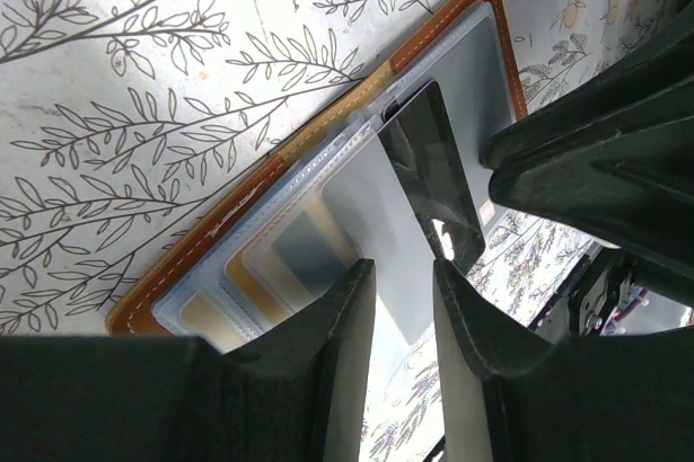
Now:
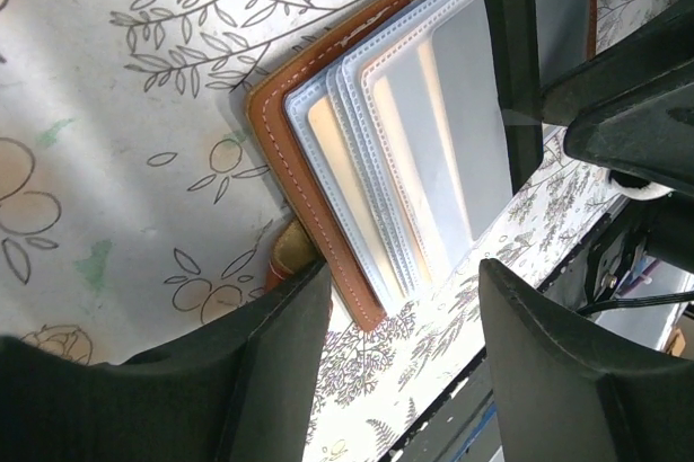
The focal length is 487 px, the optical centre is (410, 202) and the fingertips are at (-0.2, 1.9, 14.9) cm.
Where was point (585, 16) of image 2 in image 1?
[507, 102]
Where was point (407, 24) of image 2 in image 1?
[290, 191]
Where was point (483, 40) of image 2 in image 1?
[385, 174]
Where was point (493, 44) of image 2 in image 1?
[399, 175]
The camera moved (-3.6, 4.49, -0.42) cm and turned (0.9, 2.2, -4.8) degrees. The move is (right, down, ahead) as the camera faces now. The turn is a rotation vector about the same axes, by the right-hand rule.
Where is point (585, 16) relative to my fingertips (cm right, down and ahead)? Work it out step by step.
Same point in image 1: (507, 102)
Lens distortion: small
Corrected for the turn = (507, 102) rotated by (-0.9, -2.2, 4.8) degrees = (495, 118)
Disparity in y = 118 - 16 = 102 px
Pixels from centre = 118 - 202 = -84 px
Depth = (focal length × move down - pixels from centre × move ahead) / disparity = (487 × 4.49 - (-84) × (-0.42)) / 102 = (2186.63 - 35.28) / 102 = 2151.35 / 102 = 21.1 cm
Right of the camera = (x - centre x) × depth / focal length = (585 - 410) × 21.1 / 487 = 7.6 cm
Down from the camera = (y - centre y) × depth / focal length = (16 - 202) × 21.1 / 487 = -8.1 cm
Offset = (right, down, depth) - fingertips = (7.6, -8.1, 21.1) - (-0.2, 1.9, 14.9) = (7.8, -10.0, 6.2) cm
Would the fingertips close on that exact spot? no
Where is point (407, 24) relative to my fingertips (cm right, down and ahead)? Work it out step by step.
Same point in image 1: (290, 191)
Lens distortion: small
Corrected for the turn = (290, 191) rotated by (-0.9, -2.2, 4.8) degrees = (271, 188)
Disparity in y = 188 - 24 = 164 px
Pixels from centre = 188 - 202 = -14 px
Depth = (focal length × move down - pixels from centre × move ahead) / disparity = (487 × 4.49 - (-14) × (-0.42)) / 164 = (2186.63 - 5.88) / 164 = 2180.75 / 164 = 13.3 cm
Right of the camera = (x - centre x) × depth / focal length = (407 - 410) × 13.3 / 487 = -0.1 cm
Down from the camera = (y - centre y) × depth / focal length = (24 - 202) × 13.3 / 487 = -4.9 cm
Offset = (right, down, depth) - fingertips = (-0.1, -4.9, 13.3) - (-0.2, 1.9, 14.9) = (0.1, -6.8, -1.6) cm
Would the fingertips close on that exact spot? no
